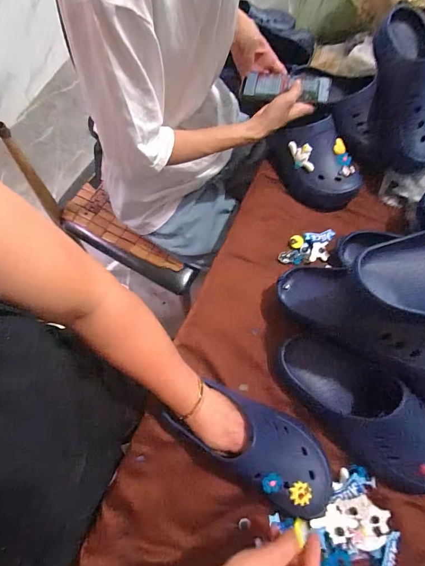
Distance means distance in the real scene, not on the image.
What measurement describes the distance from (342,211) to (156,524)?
595 mm

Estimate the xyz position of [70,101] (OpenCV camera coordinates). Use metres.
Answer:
(-0.711, -0.902, 1.598)

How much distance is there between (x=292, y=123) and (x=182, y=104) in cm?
20.1

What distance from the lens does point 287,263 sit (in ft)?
1.840

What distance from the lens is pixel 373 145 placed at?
23.52 inches

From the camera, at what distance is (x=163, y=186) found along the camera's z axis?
67.0cm

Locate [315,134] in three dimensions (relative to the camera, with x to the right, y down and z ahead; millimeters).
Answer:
(181, -260, 568)

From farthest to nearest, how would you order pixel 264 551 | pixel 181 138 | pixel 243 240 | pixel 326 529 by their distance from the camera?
pixel 243 240 > pixel 181 138 > pixel 326 529 > pixel 264 551

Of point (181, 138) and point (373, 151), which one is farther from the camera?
point (373, 151)

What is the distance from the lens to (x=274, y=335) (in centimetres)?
51.3

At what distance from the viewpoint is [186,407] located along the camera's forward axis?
1.346 feet

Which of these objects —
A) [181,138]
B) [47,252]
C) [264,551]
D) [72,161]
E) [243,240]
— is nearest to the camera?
[47,252]

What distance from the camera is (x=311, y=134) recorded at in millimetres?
567

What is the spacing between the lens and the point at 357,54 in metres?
0.698

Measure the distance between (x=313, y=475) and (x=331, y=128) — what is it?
561mm

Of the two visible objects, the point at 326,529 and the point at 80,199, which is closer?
the point at 326,529

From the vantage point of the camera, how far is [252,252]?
57.7 centimetres

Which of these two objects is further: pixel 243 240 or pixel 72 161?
pixel 72 161

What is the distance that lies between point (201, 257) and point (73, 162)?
121.1cm

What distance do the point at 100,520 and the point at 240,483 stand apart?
0.653ft

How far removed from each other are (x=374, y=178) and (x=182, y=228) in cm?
39.6

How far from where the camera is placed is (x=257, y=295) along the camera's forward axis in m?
0.551

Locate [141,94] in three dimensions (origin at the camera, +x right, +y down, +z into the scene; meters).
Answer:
(-0.093, -0.247, 0.424)
